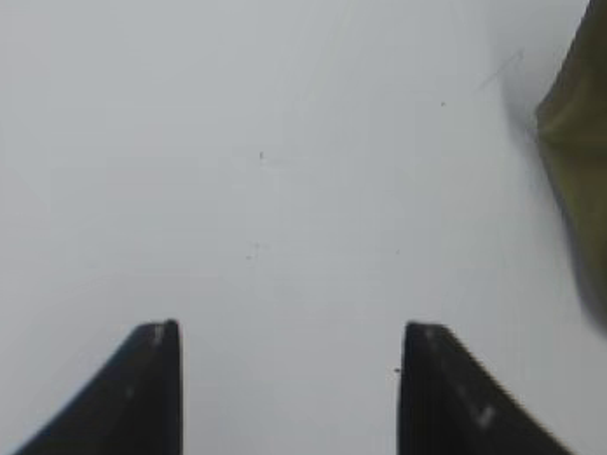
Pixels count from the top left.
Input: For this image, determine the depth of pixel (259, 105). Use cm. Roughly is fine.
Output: Depth: 49 cm.
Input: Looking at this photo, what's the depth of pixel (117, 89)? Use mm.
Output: It's about 489 mm away.
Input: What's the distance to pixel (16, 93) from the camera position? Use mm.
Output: The depth is 479 mm.
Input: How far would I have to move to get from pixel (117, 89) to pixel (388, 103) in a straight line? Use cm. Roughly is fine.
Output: It's about 16 cm.
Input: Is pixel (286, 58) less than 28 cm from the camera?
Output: nope
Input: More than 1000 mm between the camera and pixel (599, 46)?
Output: nope
